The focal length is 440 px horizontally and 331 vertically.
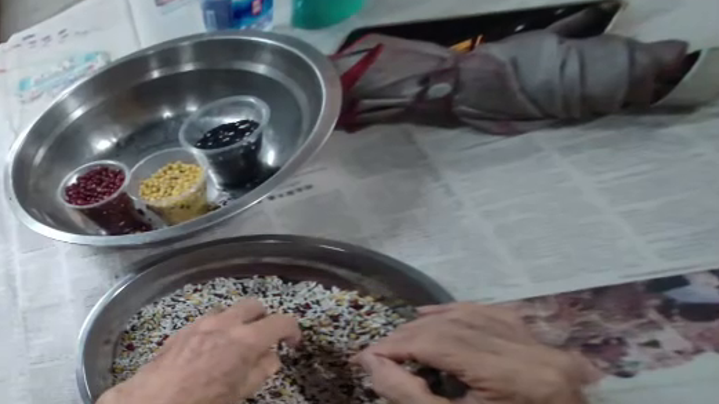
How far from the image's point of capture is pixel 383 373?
29.2 centimetres

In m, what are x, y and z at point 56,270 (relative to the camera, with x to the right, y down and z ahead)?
(-0.237, 0.057, 0.392)

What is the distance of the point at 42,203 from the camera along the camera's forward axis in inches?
16.17

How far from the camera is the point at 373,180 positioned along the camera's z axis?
0.47 meters

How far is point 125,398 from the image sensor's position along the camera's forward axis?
0.770ft

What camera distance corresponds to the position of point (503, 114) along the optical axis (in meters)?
0.48

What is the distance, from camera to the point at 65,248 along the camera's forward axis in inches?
16.03

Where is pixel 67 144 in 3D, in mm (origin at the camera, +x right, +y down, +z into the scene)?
(-247, -108, 454)

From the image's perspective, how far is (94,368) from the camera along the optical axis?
30.2 centimetres

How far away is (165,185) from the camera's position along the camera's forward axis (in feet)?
1.30

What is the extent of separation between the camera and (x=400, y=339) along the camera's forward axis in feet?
1.01

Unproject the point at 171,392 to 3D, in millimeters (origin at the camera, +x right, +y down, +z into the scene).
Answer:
(-73, 132, 239)
